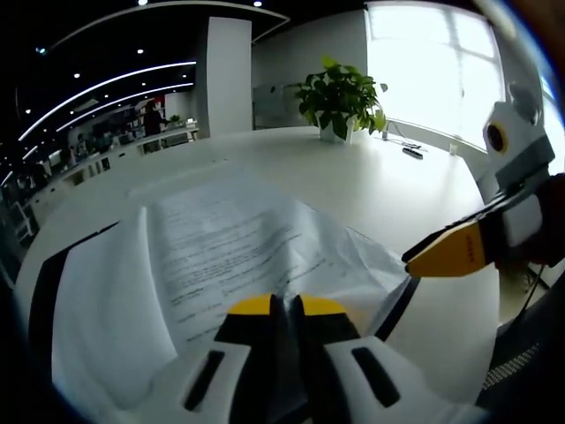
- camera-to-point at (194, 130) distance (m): 2.028
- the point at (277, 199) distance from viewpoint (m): 0.251
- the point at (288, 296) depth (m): 0.120
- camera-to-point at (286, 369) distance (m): 0.074
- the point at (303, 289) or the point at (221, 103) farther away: point at (221, 103)
